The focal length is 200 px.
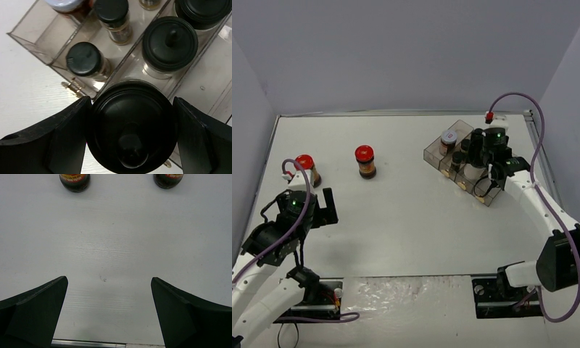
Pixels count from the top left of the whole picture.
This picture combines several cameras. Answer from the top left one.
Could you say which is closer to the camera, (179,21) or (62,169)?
(62,169)

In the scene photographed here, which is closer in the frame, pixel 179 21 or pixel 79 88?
pixel 179 21

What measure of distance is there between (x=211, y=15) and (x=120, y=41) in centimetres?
14.5

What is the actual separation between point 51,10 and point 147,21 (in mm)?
160

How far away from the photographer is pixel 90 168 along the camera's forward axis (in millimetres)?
326

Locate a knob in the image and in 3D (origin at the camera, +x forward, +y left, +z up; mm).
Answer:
(133,135), at (99, -9, -24)

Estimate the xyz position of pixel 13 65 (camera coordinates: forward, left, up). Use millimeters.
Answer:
(352, 178, 37)

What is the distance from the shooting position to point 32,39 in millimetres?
335

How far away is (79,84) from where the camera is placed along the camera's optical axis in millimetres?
294

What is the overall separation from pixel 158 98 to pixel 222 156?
6.4 centimetres

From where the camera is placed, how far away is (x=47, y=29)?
346 mm

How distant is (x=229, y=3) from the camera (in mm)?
199

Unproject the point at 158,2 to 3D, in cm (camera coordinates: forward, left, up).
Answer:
(30.3, -6.8, 13.6)

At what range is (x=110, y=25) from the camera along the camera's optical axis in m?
0.24

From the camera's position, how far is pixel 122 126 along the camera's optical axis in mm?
124

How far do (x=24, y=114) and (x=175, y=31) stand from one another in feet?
0.95

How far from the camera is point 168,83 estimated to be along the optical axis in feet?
1.03

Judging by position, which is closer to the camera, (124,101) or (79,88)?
(124,101)
